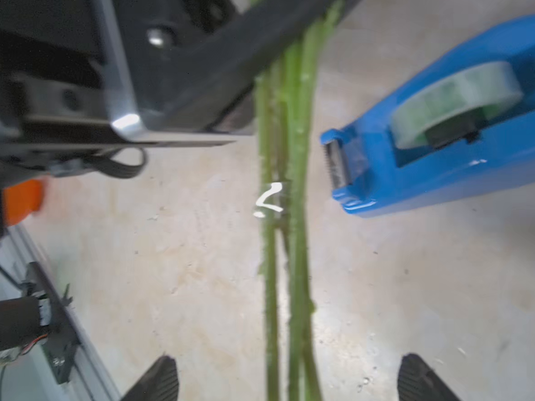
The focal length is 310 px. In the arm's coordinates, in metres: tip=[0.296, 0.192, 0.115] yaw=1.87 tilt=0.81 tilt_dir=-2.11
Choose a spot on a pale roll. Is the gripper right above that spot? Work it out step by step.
Pale roll: at (458, 95)
Going straight down, the gripper lands at: (291, 353)
Gap right in the picture ≈ 0.044 m
Gap up in the picture ≈ 0.083 m
Picture right, in the arm's axes = (cos(yaw), sin(yaw)) = (cos(1.87), sin(1.87)) = (-0.295, 0.956)
Picture up, in the arm's axes = (-sin(yaw), cos(yaw)) = (-0.956, -0.295)
Move = gap right · picture right + gap up · picture up = 0.044 · (-0.295, 0.956) + 0.083 · (-0.956, -0.295) = (-0.092, 0.018) m
New position = tip + move = (0.296, 0.192) + (-0.092, 0.018) = (0.204, 0.210) m
Distance to move = √((-0.092)² + 0.018²) = 0.094 m
Lined up (within 0.02 m)? 0.094 ≥ 0.02, so no
